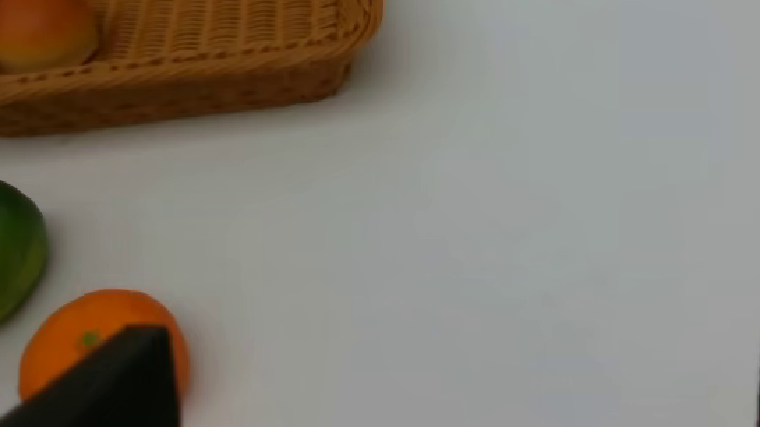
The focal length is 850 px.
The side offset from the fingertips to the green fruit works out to 0.209m left.
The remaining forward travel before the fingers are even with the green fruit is 0.292m.
